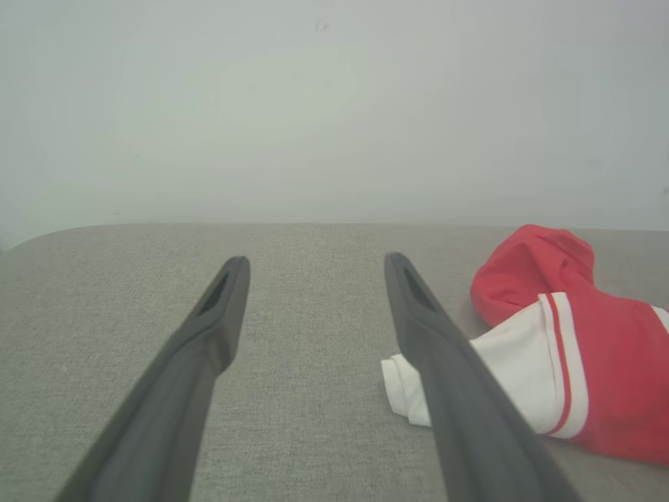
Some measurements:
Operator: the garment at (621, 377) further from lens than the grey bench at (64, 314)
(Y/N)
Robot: N.
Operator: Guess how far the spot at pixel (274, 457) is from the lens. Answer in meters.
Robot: ~0.197m.
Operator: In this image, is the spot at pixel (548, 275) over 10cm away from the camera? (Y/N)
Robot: Y.
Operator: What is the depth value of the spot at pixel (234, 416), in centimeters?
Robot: ~21.6cm.
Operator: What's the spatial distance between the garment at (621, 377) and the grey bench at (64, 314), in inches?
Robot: ~16.4in.
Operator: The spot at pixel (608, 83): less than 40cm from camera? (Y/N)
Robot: N.
